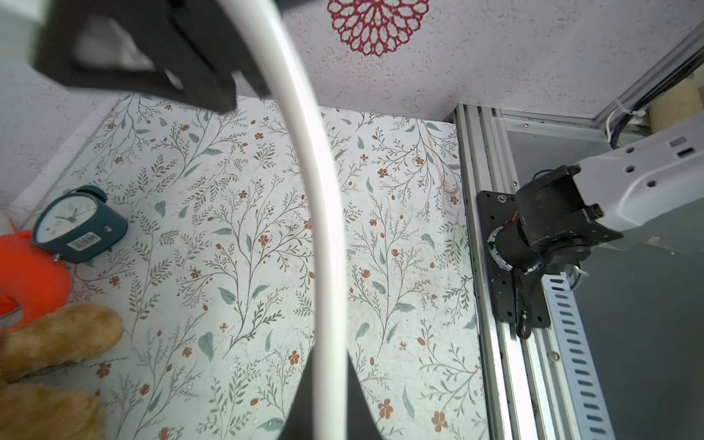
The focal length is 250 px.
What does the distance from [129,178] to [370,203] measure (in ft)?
1.387

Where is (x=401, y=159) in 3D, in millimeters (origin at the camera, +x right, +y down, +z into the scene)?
(126, -104, 470)

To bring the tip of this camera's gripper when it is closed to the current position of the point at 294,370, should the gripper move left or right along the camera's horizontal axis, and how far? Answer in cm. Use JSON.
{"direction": "left", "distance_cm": 5.1}

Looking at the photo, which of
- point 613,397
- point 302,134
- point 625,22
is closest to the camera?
point 302,134

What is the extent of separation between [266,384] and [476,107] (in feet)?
2.027

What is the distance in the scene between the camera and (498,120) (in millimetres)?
521

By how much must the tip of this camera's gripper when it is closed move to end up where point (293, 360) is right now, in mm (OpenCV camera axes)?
(-54, 121, 220)

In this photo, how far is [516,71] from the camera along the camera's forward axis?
0.466 meters

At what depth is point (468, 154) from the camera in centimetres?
48.0

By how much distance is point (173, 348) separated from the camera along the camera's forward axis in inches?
12.59

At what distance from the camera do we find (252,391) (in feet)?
0.985

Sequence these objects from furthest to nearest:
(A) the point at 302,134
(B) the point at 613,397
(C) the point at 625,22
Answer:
(C) the point at 625,22 → (B) the point at 613,397 → (A) the point at 302,134

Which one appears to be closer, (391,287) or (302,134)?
(302,134)

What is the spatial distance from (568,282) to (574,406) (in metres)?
0.155

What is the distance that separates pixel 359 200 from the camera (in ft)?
1.398

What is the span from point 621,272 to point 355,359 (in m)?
0.431

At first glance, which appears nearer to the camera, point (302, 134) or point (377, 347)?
point (302, 134)

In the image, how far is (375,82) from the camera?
0.525m

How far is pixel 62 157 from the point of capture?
1.499 ft

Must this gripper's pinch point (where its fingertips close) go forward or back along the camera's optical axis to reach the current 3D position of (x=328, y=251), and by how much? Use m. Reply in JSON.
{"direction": "back", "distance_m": 0.039}

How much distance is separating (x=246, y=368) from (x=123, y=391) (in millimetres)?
146

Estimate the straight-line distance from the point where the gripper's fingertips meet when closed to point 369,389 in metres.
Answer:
0.259

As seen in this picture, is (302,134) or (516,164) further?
(516,164)

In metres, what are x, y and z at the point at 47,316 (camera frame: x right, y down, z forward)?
(-0.330, 0.108, 0.282)

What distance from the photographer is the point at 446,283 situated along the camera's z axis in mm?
365

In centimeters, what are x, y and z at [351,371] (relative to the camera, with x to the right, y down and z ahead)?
(0.5, 4.5, 7.6)

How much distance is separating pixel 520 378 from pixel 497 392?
0.040 metres
